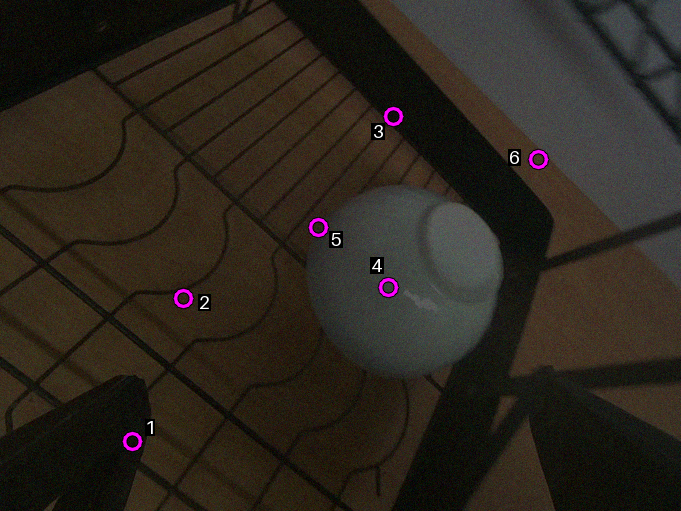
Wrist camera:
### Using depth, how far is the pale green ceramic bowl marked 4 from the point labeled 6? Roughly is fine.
0.35 m.

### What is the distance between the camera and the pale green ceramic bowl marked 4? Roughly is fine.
0.21 m.

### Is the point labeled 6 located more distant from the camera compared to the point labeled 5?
Yes.

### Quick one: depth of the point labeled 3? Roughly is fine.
0.32 m.

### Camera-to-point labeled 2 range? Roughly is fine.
0.21 m.

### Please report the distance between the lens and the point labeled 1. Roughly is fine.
0.09 m.

